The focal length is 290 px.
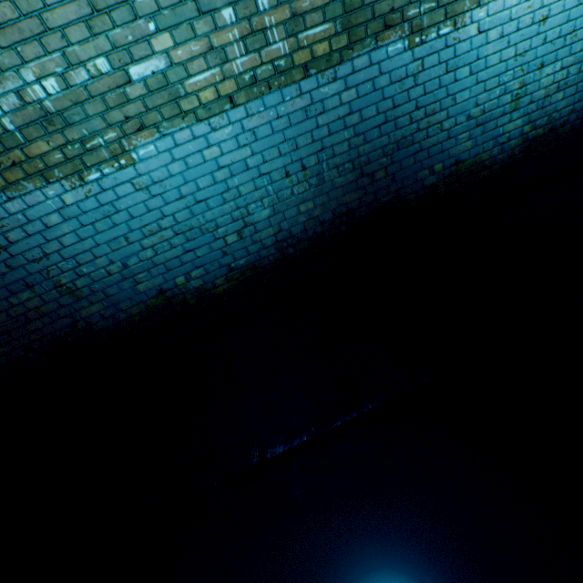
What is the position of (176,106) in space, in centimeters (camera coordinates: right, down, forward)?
(-87, -141, 221)

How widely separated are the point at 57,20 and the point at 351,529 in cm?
364

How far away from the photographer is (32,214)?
2.31 m

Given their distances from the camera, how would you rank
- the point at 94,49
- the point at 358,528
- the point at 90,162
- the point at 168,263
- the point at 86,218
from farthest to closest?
the point at 168,263 > the point at 86,218 > the point at 90,162 > the point at 94,49 > the point at 358,528

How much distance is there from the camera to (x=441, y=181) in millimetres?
3113

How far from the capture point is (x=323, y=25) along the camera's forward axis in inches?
86.7

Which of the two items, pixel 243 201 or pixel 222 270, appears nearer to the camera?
pixel 243 201

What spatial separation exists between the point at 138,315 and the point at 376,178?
277 centimetres

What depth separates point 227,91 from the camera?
2250mm

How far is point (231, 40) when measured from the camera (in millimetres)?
2104

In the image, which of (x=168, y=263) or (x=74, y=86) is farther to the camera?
(x=168, y=263)

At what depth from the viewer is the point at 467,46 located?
8.35 feet

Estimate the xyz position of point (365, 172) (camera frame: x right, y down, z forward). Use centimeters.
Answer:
(73, -116, 285)

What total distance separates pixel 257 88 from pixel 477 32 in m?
1.99

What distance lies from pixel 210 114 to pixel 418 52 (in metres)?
1.83

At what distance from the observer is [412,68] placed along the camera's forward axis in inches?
99.0

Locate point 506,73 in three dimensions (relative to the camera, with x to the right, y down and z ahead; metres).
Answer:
(2.03, -2.05, 2.74)

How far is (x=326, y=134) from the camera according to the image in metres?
2.59

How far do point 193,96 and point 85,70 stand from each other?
70cm

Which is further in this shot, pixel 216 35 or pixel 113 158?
pixel 113 158

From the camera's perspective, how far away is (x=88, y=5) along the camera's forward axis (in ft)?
5.96

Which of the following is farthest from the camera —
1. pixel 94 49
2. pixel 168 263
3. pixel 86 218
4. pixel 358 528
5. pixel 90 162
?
pixel 168 263

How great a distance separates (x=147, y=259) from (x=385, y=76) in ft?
8.70
